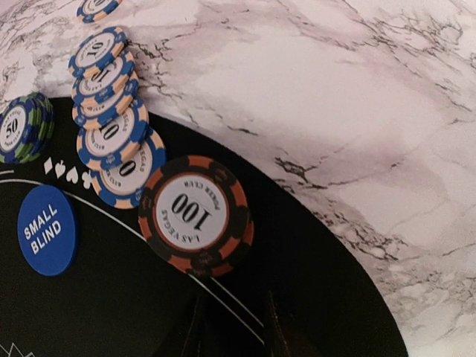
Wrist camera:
TCP delta to the marble (centimetres): 5.3 to the right, 7.4 up and 5.2 forward
TCP delta to the blue disc at (x=47, y=226) (centimetres): 9.7 to the left, 1.7 up and 2.5 forward
